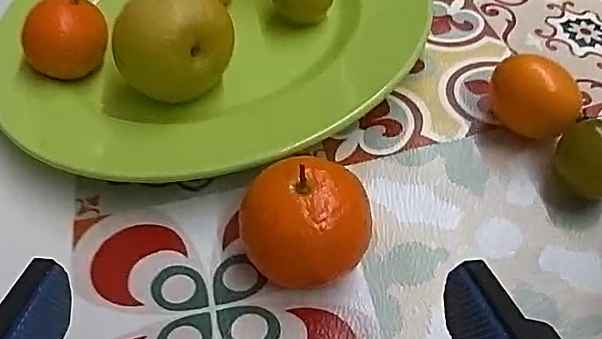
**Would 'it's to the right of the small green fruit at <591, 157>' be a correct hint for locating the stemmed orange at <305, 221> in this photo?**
No

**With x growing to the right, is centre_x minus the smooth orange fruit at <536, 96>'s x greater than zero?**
No

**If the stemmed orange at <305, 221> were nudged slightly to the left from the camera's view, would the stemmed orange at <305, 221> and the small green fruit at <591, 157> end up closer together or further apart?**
Further apart

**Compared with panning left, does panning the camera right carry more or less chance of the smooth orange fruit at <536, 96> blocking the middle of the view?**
More

